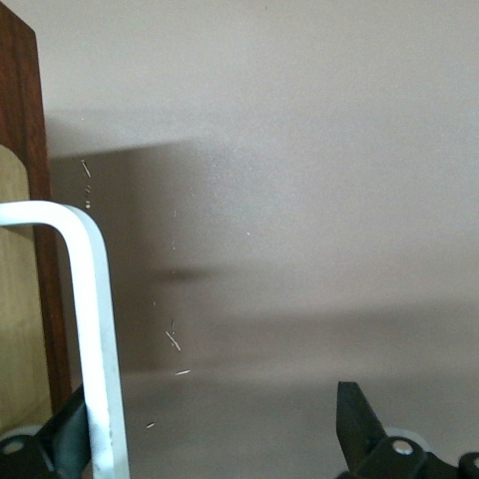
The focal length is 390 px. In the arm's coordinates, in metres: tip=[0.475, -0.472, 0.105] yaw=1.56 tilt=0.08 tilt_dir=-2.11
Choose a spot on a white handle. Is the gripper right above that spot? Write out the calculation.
White handle: at (80, 232)
Where the gripper would land: (245, 322)
Gap right in the picture ≈ -0.041 m
Gap up in the picture ≈ 0.068 m
Picture right, in the arm's axes = (cos(yaw), sin(yaw)) = (cos(1.56), sin(1.56)) = (0.011, 1.000)
Picture up, in the arm's axes = (-sin(yaw), cos(yaw)) = (-1.000, 0.011)
Move = gap right × picture right + gap up × picture up = -0.041 × (0.011, 1.000) + 0.068 × (-1.000, 0.011) = (-0.068, -0.040) m
New position = tip + move = (0.475, -0.472) + (-0.068, -0.040) = (0.407, -0.512) m
Distance to move = √((-0.068)² + (-0.040)²) = 0.079 m
Lined up (within 0.02 m)? 0.079 ≥ 0.02, so no
